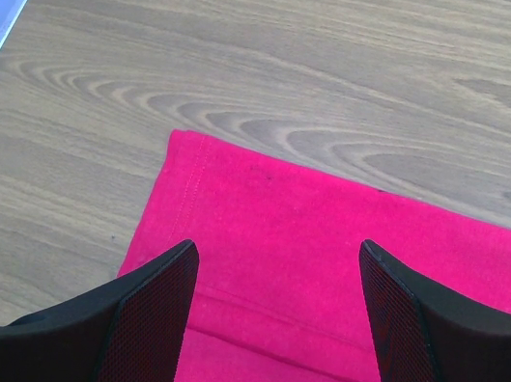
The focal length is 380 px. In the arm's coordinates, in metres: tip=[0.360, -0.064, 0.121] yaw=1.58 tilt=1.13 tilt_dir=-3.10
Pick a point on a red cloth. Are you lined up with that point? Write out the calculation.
Red cloth: pixel (277, 354)
Going straight down, the gripper lands at: (294, 269)
Gap right in the picture ≈ -0.010 m
Gap up in the picture ≈ -0.054 m
Picture right, in the arm's axes = (cos(yaw), sin(yaw)) = (cos(1.58), sin(1.58)) = (-0.009, 1.000)
Picture up, in the arm's axes = (-sin(yaw), cos(yaw)) = (-1.000, -0.009)
Move = gap right × picture right + gap up × picture up = -0.010 × (-0.009, 1.000) + (-0.054) × (-1.000, -0.009) = (0.054, -0.010) m
Goal = tip + move = (0.360, -0.064) + (0.054, -0.010) = (0.414, -0.074) m
Length of the move = √(0.054² + (-0.010)²) = 0.055 m
Lined up (within 0.02 m)? 0.055 ≥ 0.02, so no
